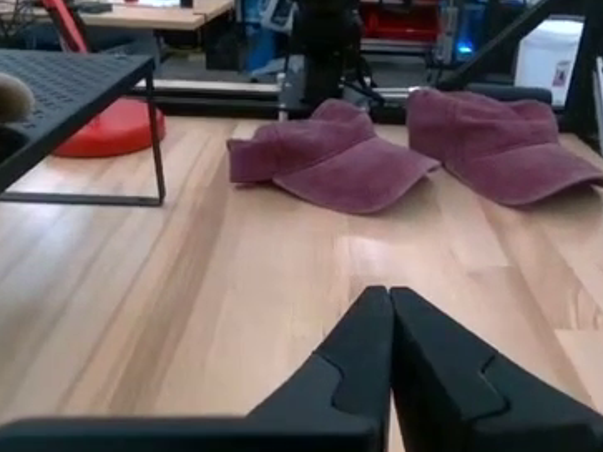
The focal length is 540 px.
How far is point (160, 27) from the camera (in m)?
1.912
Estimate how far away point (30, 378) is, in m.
0.309
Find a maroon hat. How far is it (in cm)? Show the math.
Location: (492, 138)
Edges: (409, 138), (588, 163)
Size in pixels = sqrt((588 - 409)**2 + (163 - 138)**2) = 181 px
Actual size ~ 19.8 cm
Depth = focal length * actual size / size in pixels = 540 * 19.8 / 181 = 59.1 cm
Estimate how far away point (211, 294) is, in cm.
39.0
